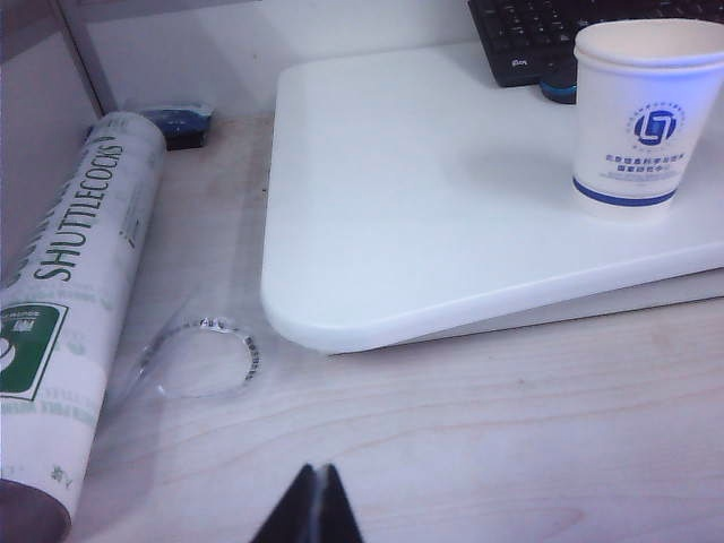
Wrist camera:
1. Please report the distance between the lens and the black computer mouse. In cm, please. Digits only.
43.1
